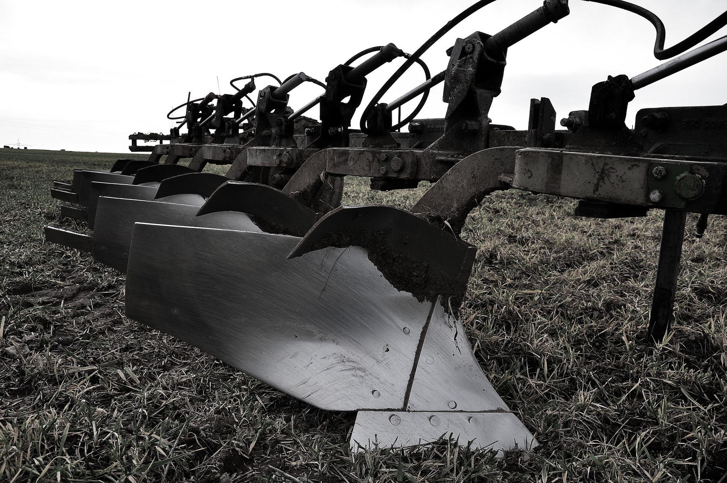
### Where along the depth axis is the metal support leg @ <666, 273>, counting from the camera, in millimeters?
1710 millimeters

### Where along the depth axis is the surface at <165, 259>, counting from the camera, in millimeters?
1421 millimeters

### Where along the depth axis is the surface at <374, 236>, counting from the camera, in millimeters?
1473 millimeters

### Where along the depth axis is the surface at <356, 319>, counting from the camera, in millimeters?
1447 millimeters

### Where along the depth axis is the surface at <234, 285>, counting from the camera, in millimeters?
1421 millimeters

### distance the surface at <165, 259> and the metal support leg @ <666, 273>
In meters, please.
1.352 meters

